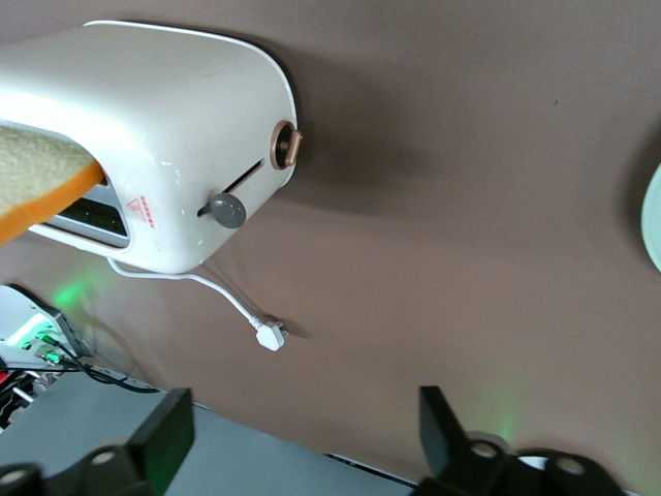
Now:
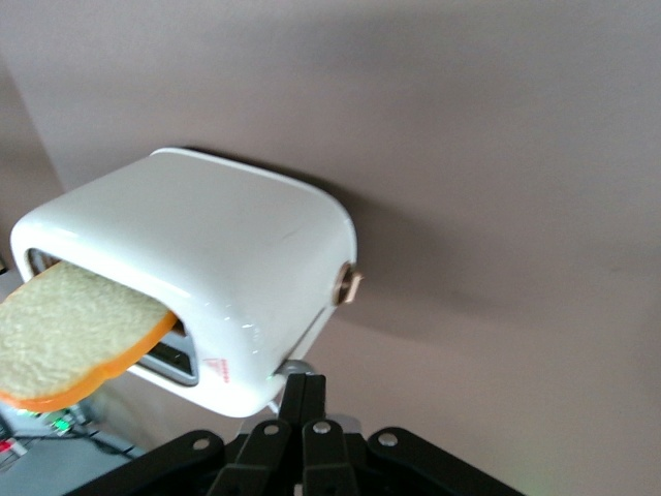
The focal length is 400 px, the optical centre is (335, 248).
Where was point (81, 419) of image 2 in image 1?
[72, 352]
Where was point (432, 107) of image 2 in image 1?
out of view
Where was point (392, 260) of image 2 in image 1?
[336, 123]
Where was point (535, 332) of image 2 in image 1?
[483, 184]
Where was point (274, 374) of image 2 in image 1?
[199, 214]
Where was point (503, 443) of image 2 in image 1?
[464, 316]
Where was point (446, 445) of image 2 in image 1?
[411, 327]
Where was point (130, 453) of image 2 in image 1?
[126, 382]
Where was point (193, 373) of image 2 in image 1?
[126, 232]
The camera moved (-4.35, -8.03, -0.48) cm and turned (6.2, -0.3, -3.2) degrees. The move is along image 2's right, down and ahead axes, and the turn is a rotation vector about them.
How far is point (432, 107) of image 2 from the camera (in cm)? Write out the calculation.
Match in image 1: out of view, so can't triangulate
Depth by eye ≈ 27.8 cm
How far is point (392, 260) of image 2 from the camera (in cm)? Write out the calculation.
Match in image 1: (336, 123)
Lens distortion: small
With the camera's turn undone = (336, 123) rotated by (-6.2, 0.3, 3.2) degrees = (344, 169)
Parallax in y = 169 - 260 = -91 px
Pixels from centre = 169 - 248 = -79 px
Depth = (focal length · move down - pixels from centre · move ahead) / parallax = (400 · (-8.03) - (-79) · (-0.48)) / (-91) = (-3212 - 37.92) / (-91) = -3249.92 / (-91) = 35.7 cm
